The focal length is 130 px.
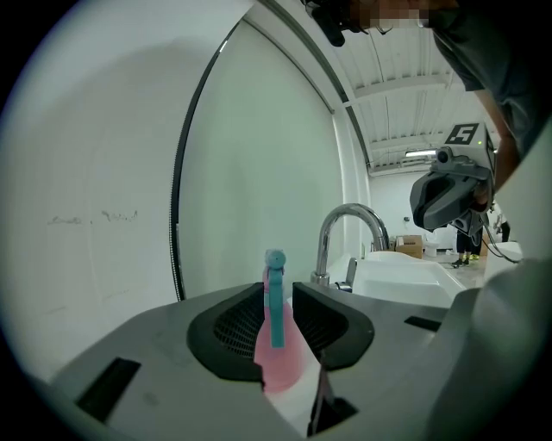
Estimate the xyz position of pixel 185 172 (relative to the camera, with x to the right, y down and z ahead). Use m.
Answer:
(-0.230, -0.122, 0.275)

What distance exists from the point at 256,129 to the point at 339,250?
131.4 centimetres

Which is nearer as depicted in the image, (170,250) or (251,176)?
(170,250)

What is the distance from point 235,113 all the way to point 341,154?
149.5 centimetres

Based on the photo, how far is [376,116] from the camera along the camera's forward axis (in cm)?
164.9

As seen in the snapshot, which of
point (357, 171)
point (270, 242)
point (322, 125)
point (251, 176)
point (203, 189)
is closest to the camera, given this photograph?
point (203, 189)

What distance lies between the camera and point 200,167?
30.6 centimetres

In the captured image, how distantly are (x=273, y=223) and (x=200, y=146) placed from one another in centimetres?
36.6

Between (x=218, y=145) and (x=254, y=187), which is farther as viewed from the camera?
(x=254, y=187)

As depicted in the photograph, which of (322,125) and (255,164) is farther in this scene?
(322,125)

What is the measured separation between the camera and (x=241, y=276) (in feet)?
1.29

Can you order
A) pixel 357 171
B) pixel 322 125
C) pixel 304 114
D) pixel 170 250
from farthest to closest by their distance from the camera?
pixel 357 171, pixel 322 125, pixel 304 114, pixel 170 250

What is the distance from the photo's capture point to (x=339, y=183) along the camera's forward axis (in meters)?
1.33

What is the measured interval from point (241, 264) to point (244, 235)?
0.312 ft

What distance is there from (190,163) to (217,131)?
0.15 m

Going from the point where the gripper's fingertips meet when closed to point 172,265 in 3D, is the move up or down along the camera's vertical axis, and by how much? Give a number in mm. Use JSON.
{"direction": "down", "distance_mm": 52}

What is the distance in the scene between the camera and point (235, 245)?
0.39 m

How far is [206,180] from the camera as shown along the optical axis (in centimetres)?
32.0

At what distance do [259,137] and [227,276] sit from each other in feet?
1.73

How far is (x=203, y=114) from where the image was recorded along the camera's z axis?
0.30 m

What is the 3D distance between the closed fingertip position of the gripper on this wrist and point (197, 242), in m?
0.28

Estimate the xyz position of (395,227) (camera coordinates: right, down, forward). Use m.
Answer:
(3.608, 0.202, 3.160)

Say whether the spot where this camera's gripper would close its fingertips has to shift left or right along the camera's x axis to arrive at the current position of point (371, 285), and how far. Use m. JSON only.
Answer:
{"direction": "right", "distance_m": 0.381}

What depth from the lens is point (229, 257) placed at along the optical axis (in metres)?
0.37

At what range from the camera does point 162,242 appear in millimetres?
236

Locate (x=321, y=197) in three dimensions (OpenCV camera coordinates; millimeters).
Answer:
(324, -173, 916)

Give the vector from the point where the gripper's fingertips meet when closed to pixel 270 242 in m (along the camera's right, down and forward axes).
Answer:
(-0.033, 0.030, 0.391)
